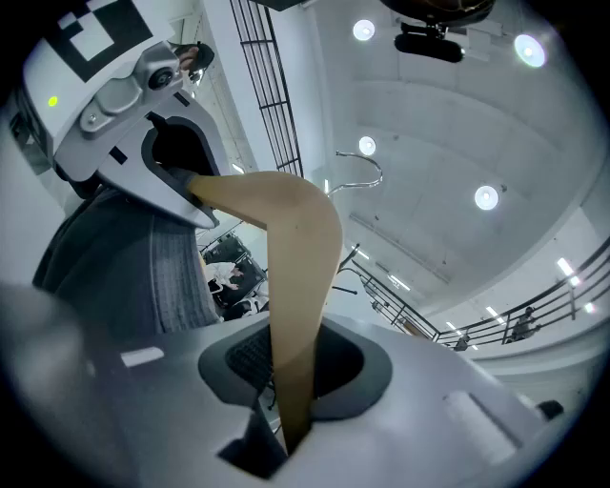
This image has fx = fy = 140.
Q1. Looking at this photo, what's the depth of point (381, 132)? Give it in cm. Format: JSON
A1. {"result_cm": 322.4}

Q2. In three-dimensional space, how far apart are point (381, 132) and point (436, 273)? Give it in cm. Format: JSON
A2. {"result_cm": 530.4}

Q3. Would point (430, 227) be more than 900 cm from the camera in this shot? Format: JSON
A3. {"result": false}

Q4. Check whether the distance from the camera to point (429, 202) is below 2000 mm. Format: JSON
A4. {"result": false}

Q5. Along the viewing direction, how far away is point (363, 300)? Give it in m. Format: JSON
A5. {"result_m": 2.951}

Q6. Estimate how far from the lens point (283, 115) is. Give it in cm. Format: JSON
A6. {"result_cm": 288.2}

